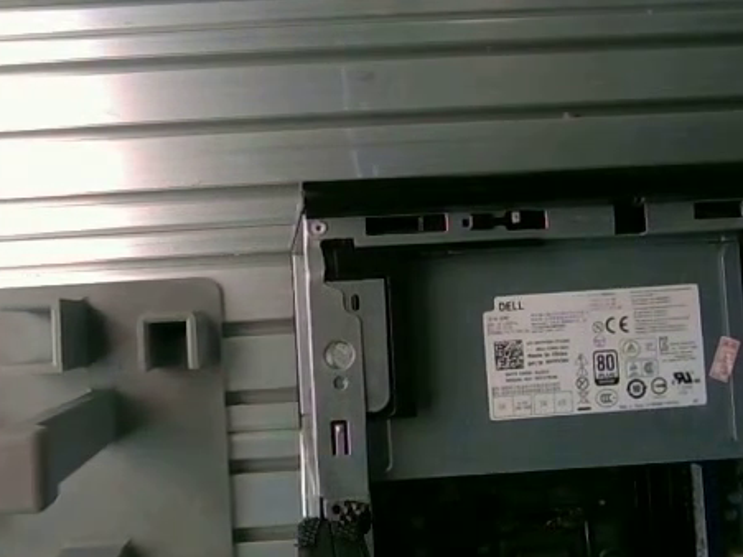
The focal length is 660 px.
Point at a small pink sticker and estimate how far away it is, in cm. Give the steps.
Location: (725, 358)
Opposite edges: (719, 379), (731, 338)
Span in pixels = √((731 - 719)² + (379 - 338)²) = 43 px
Actual span ≈ 1.5 cm
Depth = focal length × actual span / span in pixels = 660 × 1.5 / 43 = 23.0 cm
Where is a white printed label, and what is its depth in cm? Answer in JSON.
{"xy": [603, 351], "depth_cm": 22.6}
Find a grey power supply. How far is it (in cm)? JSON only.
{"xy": [539, 439], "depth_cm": 22.5}
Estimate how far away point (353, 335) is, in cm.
21.1
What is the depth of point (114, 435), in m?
0.370
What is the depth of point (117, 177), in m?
0.381
